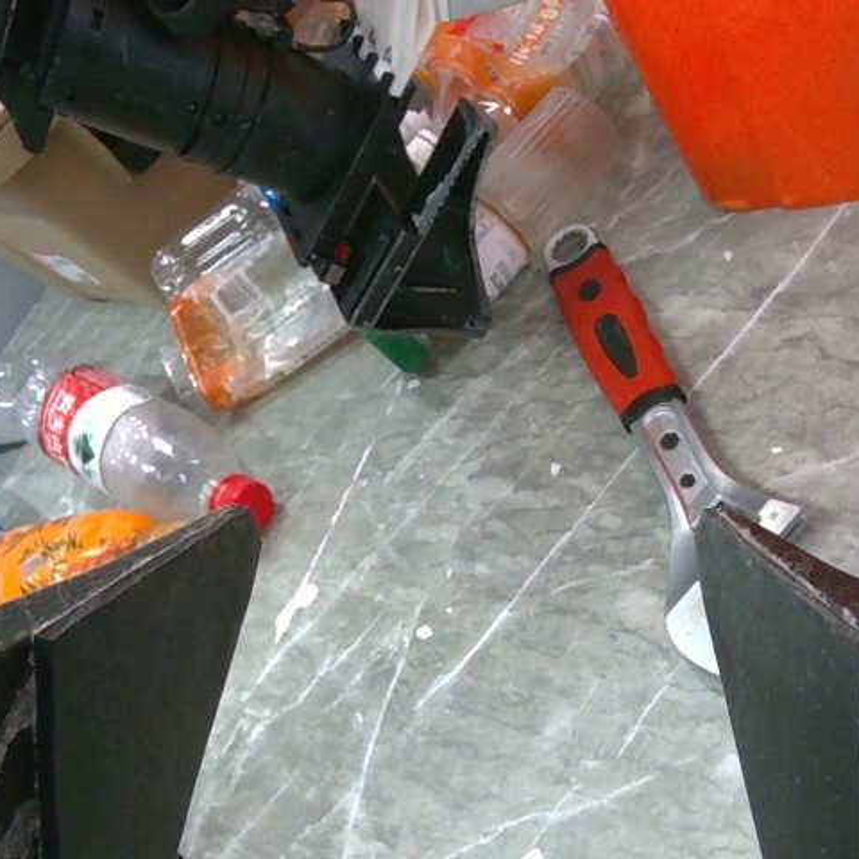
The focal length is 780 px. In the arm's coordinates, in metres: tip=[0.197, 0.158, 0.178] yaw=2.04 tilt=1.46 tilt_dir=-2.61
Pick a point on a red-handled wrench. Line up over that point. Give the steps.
Red-handled wrench: pixel (605, 314)
Spot straight below the gripper: (724, 708)
Offset right in the image ~ -0.024 m
Offset up in the image ~ 0.180 m
Image right, in the arm's axes = (cos(yaw), sin(yaw)) = (cos(2.04), sin(2.04)) = (-0.452, 0.892)
Image up, in the arm's axes = (-sin(yaw), cos(yaw)) = (-0.892, -0.452)
Move = offset right * image right + offset up * image up = -0.024 * (-0.452, 0.892) + 0.180 * (-0.892, -0.452) = (-0.150, -0.103) m
Target = tip + move = (0.197, 0.158) + (-0.150, -0.103) = (0.047, 0.055) m
Distance to move = sqrt((-0.150)**2 + (-0.103)**2) = 0.182 m
Lined up before moving (within 0.02 m)? 0.182 >= 0.02, so no
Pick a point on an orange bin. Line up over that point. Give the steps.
Orange bin: pixel (831, 102)
Spot straight below the gripper: (724, 708)
Offset right in the image ~ 0.092 m
Offset up in the image ~ 0.211 m
Image right, in the arm's axes = (cos(yaw), sin(yaw)) = (cos(2.04), sin(2.04)) = (-0.452, 0.892)
Image up, in the arm's axes = (-sin(yaw), cos(yaw)) = (-0.892, -0.452)
Move = offset right * image right + offset up * image up = 0.092 * (-0.452, 0.892) + 0.211 * (-0.892, -0.452) = (-0.230, -0.013) m
Target = tip + move = (0.197, 0.158) + (-0.230, -0.013) = (-0.033, 0.145) m
Distance to move = sqrt((-0.230)**2 + (-0.013)**2) = 0.230 m
Lined up before moving (within 0.02 m)? 0.230 >= 0.02, so no
